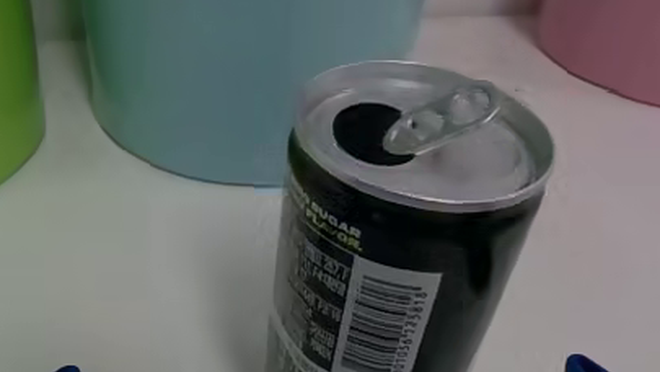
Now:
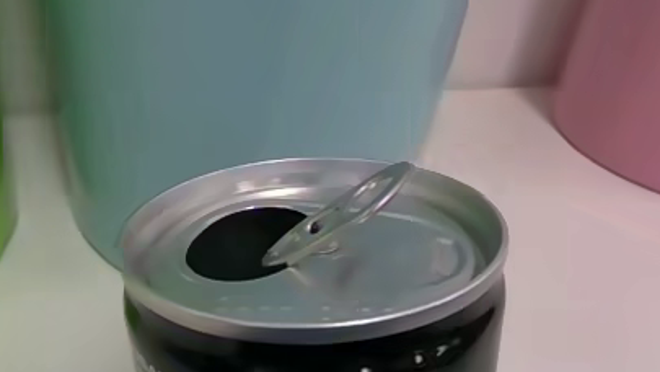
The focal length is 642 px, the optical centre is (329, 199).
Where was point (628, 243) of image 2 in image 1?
[608, 142]
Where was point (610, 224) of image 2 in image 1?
[592, 127]
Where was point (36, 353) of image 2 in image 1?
[76, 225]
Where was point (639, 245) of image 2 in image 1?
[619, 144]
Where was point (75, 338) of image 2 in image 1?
[110, 214]
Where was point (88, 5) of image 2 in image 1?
out of view
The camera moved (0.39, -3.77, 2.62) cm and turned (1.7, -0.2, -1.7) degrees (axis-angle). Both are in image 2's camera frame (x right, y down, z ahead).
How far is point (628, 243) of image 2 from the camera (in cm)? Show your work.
Same point in image 1: (608, 142)
Lens distortion: small
Without the rotation = (608, 142) rotated by (-1.7, 0.2, 1.7) degrees = (611, 169)
Shift in y = 169 - 243 = -74 px
Pixels from centre = 169 - 199 = -30 px
Depth = (focal length × move down - pixels from centre × move ahead) / shift = (642 × (-3.77) - (-30) × 2.62) / (-74) = (-2420.34 - (-78.6)) / (-74) = -2341.74 / (-74) = 31.6 cm
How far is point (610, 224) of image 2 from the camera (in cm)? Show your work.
Same point in image 1: (592, 127)
Lens distortion: small
Without the rotation = (592, 127) rotated by (-1.7, 0.2, 1.7) degrees = (596, 154)
Shift in y = 154 - 224 = -70 px
Pixels from centre = 154 - 199 = -45 px
Depth = (focal length × move down - pixels from centre × move ahead) / shift = (642 × (-3.77) - (-45) × 2.62) / (-70) = (-2420.34 - (-117.9)) / (-70) = -2302.44 / (-70) = 32.9 cm
